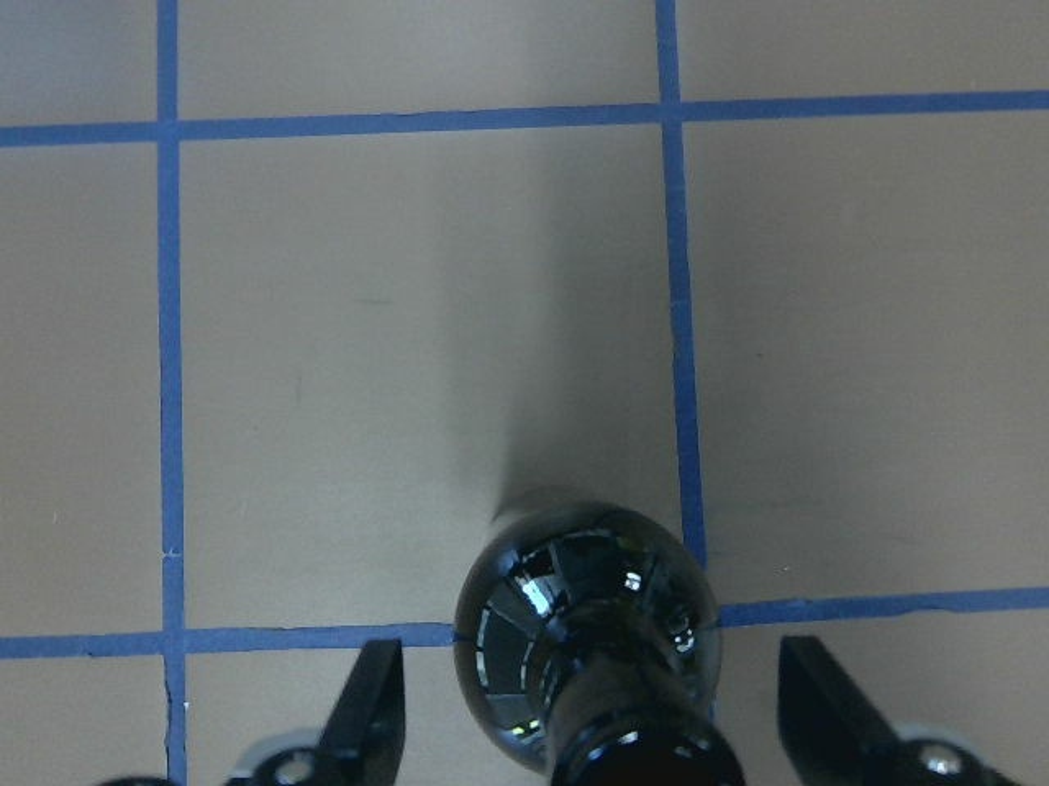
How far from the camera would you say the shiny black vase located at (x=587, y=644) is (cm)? 14.9
